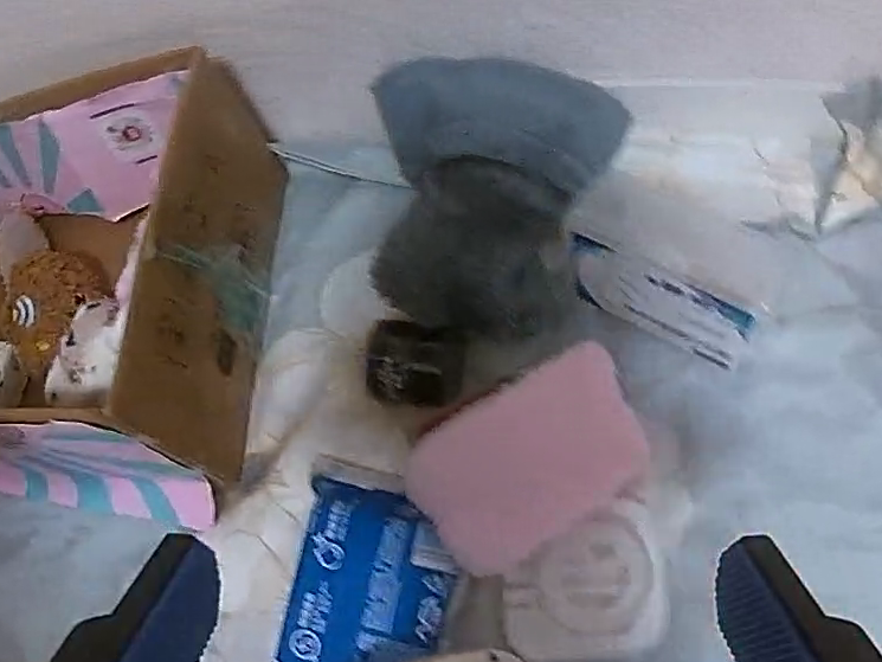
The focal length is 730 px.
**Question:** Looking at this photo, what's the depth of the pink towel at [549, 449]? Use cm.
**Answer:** approx. 22.5 cm

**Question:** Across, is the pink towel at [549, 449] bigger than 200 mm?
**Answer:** no

